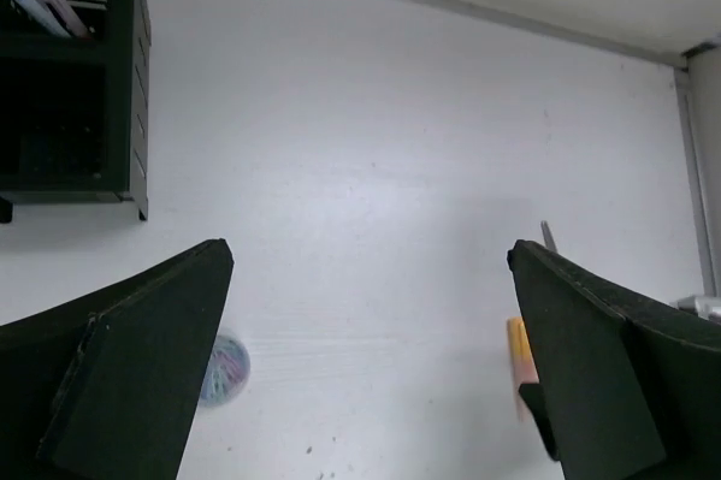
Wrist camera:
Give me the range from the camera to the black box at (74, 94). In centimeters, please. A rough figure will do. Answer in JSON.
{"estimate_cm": 34}
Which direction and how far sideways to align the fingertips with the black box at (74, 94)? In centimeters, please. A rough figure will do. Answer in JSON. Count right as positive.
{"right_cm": -22}
